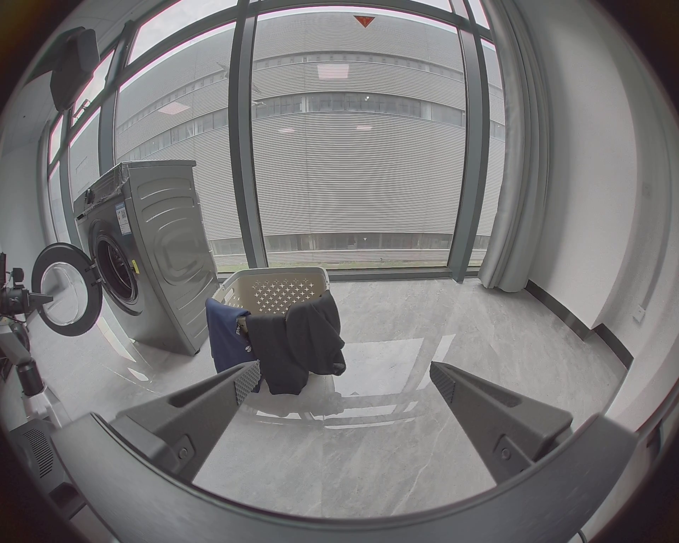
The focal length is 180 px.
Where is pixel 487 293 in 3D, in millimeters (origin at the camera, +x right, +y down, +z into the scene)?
(1063, 162, 1102)

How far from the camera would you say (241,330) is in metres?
0.48

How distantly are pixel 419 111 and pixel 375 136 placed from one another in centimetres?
35.4

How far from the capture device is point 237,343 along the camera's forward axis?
1.554 ft

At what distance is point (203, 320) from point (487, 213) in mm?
1912

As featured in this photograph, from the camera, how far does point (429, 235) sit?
1.27 metres

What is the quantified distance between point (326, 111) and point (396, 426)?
152.7 centimetres

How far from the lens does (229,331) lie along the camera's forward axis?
454mm

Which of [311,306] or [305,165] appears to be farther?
[305,165]

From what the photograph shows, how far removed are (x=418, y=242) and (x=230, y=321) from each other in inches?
49.81

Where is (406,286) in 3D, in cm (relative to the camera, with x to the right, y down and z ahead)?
(46.3, 10.5, 123.6)

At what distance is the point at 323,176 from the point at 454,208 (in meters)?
0.95

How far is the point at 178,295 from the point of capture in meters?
0.61

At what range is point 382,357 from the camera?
28.29 inches

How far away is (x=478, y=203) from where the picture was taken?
3.242 feet

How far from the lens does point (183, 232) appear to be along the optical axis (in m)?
0.64

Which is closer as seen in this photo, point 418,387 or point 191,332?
point 418,387

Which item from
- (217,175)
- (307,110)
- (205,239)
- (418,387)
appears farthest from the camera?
(217,175)

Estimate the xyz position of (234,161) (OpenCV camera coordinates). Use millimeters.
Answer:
(-590, -618, 849)

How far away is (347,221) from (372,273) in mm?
406

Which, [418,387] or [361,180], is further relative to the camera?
[361,180]

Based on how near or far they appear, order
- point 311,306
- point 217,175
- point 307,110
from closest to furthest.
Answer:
point 311,306 → point 307,110 → point 217,175

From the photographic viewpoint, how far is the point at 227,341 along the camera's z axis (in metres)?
0.47
